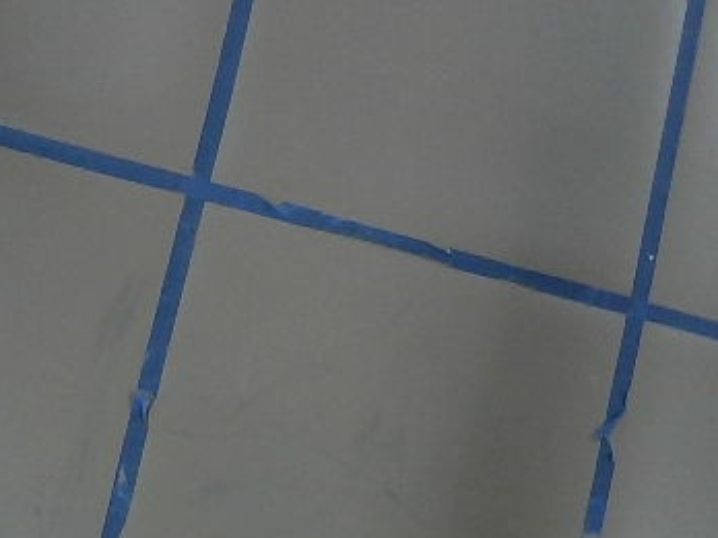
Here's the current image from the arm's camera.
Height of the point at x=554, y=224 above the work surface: 0.0 centimetres
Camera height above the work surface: 46.4 centimetres
